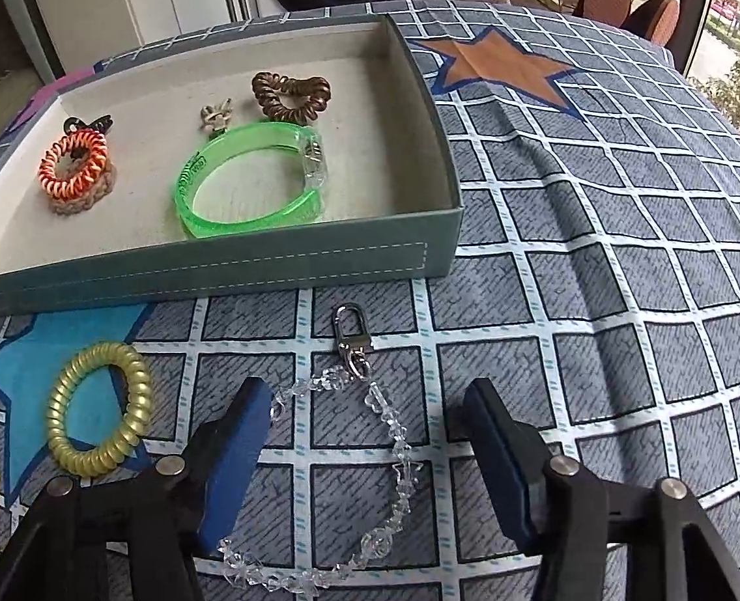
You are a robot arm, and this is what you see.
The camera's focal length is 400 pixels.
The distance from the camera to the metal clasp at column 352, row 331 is 14.1 centimeters.
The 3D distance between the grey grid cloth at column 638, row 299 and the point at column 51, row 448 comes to 24.1 centimeters.
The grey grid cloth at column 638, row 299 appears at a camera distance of 13.7 centimeters.
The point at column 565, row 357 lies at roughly 13.0 centimeters from the camera.
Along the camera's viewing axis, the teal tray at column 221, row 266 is 13.4 centimeters out.
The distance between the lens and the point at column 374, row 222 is 12.1 centimeters.
